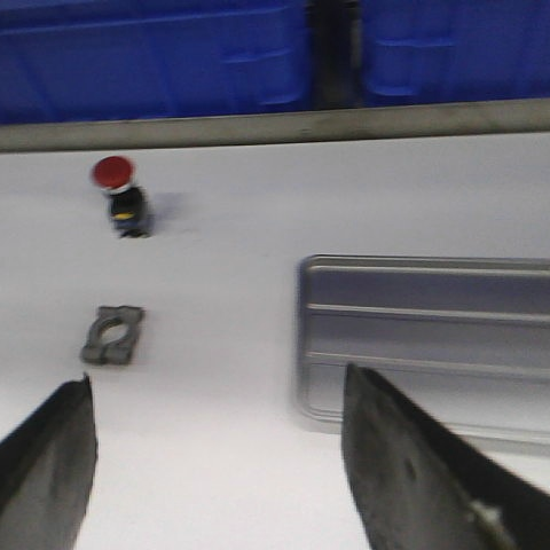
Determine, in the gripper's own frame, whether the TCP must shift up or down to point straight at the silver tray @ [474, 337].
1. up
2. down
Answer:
2
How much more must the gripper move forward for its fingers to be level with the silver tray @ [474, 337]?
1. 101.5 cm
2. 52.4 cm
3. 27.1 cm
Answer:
3
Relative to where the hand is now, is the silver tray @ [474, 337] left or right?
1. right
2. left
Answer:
1
